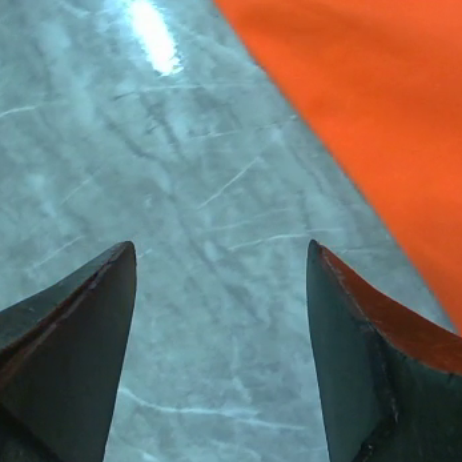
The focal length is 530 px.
How far apart are the jaw tips and the orange fabric at [453, 27]?
(A) 13 cm
(B) 6 cm
(C) 3 cm
(D) 1 cm
A
